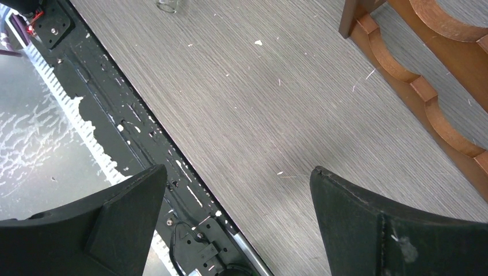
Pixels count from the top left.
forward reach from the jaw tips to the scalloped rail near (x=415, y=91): 12.7 cm.
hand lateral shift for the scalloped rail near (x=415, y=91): Right 19.0 cm.
